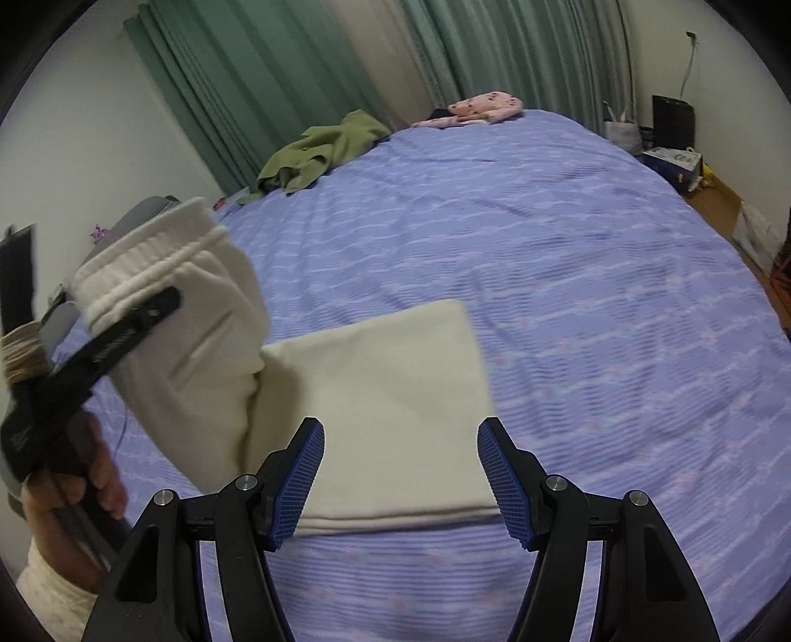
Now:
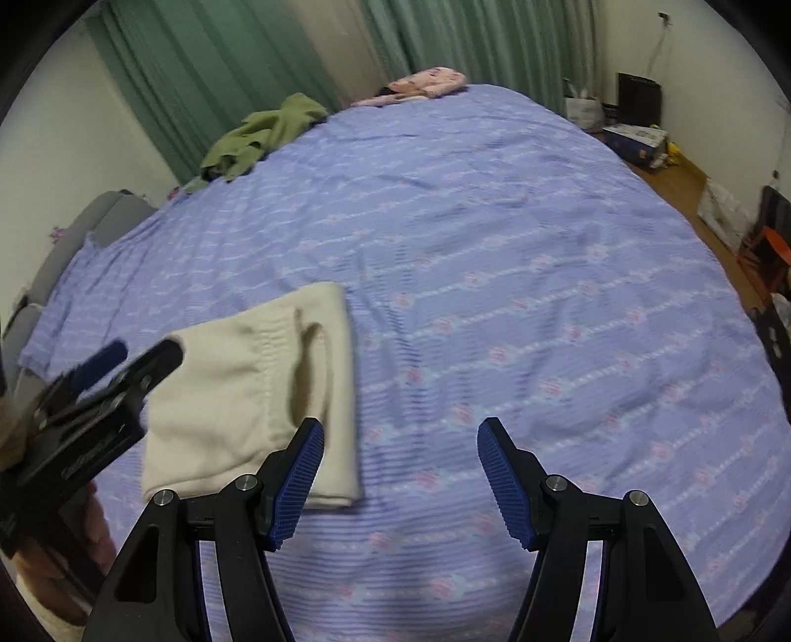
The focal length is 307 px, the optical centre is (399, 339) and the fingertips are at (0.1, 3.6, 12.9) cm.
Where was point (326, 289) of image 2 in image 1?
[451, 307]
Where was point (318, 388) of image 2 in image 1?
[458, 402]
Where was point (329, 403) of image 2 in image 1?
[469, 416]
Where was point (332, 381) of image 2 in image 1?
[471, 396]
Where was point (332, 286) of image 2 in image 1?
[458, 304]
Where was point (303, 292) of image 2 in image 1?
[425, 308]
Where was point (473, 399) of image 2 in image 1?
[599, 410]
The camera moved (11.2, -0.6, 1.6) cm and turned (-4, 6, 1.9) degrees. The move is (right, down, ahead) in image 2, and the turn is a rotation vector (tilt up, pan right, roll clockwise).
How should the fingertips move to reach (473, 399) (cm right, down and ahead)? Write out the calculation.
In image 1: (599, 410)
Lens distortion: too large to triangulate
Depth ≈ 26.4 cm
Right of the camera ≈ 6.6 cm
Down from the camera ≈ 5.3 cm
From the fingertips = (right, down, depth) - fingertips = (6.6, 5.3, 26.4) - (0.1, 3.6, 12.9) = (6.5, 1.7, 13.5) cm
Between the fingers? no
